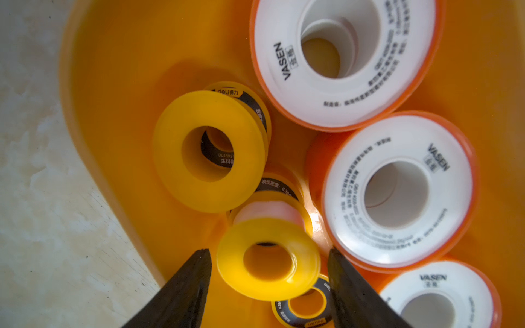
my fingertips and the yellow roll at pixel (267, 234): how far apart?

The yellow roll at pixel (267, 234) is 0.8 inches away.

